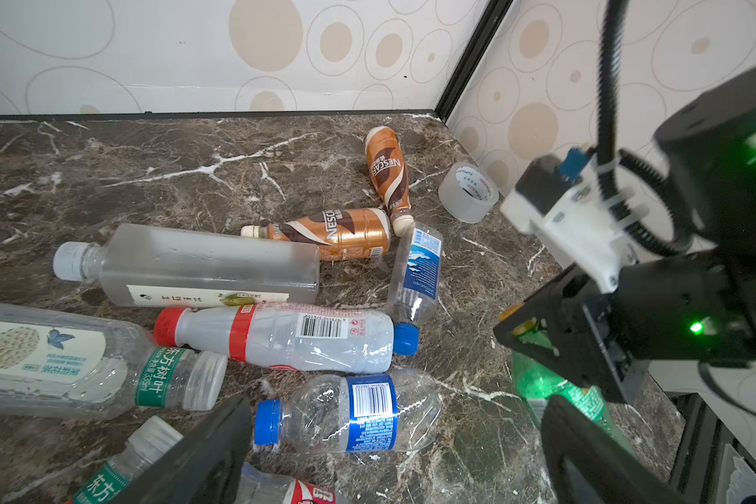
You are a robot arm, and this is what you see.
Starting from the middle of the photo, should the arm slide left or right to touch the frosted bottle located at column 196, row 266? -> left
If you had to point to where the frosted bottle located at column 196, row 266 is, would you point left or right of centre? -> left
From the wrist camera's view, if the gripper slides right, is it moving away from or toward the red-capped bottle located at column 277, row 334? -> away from
